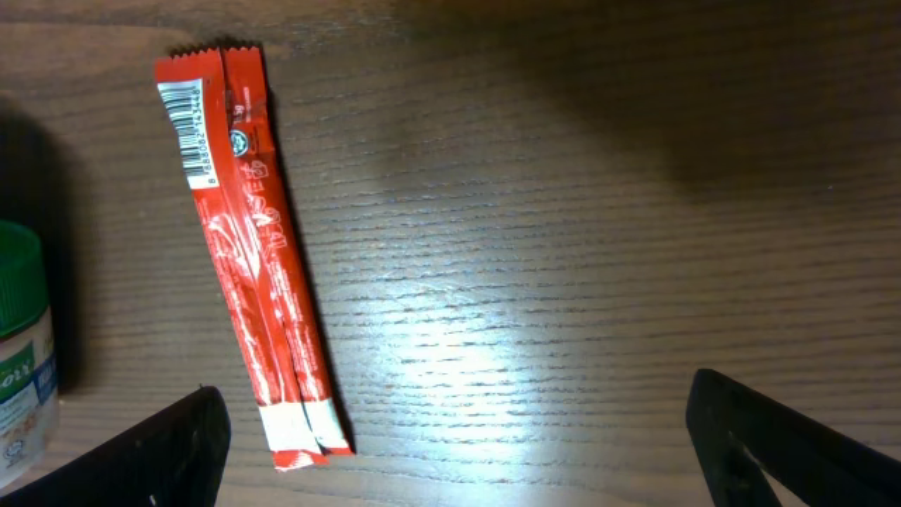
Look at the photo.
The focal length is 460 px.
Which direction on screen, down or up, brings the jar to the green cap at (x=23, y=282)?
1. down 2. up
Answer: 2
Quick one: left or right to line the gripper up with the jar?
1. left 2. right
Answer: 1
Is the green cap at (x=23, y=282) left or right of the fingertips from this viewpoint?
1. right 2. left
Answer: 2
